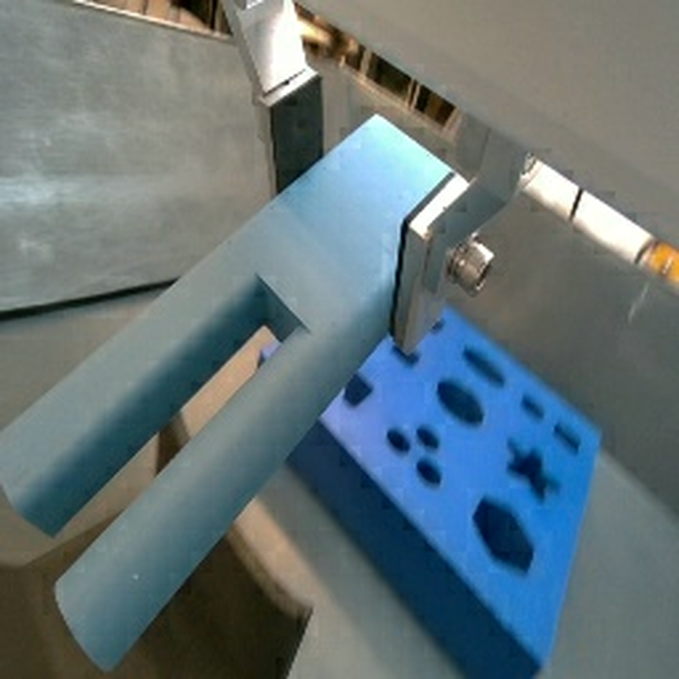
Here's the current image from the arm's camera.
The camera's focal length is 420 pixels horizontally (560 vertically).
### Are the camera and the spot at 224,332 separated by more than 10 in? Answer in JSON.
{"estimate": false}

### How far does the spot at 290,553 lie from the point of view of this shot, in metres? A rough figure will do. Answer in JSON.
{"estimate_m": 0.27}

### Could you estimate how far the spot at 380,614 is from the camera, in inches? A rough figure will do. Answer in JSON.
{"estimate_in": 10}

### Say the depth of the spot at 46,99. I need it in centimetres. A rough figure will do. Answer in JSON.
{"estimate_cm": 35}

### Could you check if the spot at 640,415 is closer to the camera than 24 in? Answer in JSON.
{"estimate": true}

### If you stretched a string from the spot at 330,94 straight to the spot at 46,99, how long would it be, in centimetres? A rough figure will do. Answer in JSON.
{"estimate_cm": 37}

